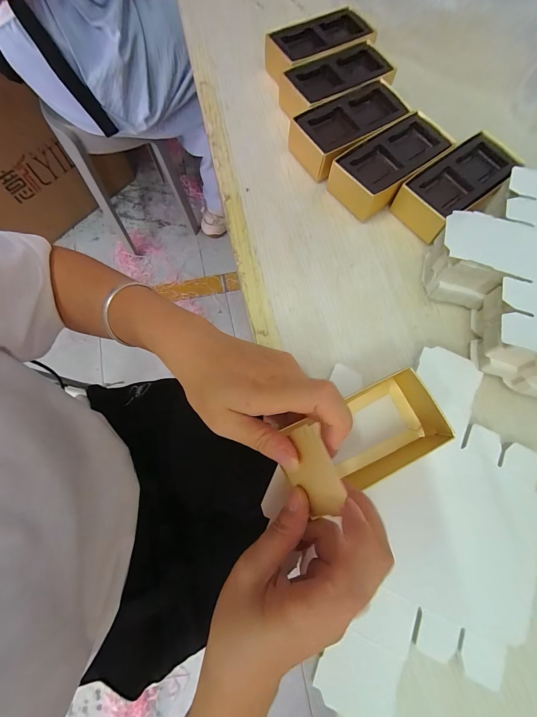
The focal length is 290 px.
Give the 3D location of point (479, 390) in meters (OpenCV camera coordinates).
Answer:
(0.173, 0.027, 0.238)

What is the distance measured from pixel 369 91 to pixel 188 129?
1.959ft

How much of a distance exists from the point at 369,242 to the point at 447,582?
0.29 metres

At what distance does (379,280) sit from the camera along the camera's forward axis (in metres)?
0.28

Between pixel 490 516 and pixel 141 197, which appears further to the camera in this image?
pixel 141 197

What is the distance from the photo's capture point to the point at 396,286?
0.27 metres

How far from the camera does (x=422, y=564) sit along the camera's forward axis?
0.21m

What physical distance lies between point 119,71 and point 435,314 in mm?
736

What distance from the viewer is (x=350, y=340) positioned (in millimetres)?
255

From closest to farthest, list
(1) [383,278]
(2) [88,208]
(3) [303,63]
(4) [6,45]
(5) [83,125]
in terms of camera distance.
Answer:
(1) [383,278] → (3) [303,63] → (4) [6,45] → (5) [83,125] → (2) [88,208]

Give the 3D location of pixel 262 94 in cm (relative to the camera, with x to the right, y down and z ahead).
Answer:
(-0.7, -29.8, 32.9)

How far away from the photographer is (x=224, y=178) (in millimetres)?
303

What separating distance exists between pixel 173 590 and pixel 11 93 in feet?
3.83

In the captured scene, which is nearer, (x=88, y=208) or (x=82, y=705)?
(x=82, y=705)

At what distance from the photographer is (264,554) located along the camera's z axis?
0.16m

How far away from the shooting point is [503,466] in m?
0.22

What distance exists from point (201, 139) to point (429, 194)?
0.75 meters

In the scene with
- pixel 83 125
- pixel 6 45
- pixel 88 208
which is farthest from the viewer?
pixel 88 208

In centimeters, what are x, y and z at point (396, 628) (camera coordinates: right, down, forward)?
(8.5, 17.9, 19.3)

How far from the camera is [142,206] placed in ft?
3.78

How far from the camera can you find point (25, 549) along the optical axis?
0.20 meters

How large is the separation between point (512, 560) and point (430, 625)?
0.08 metres
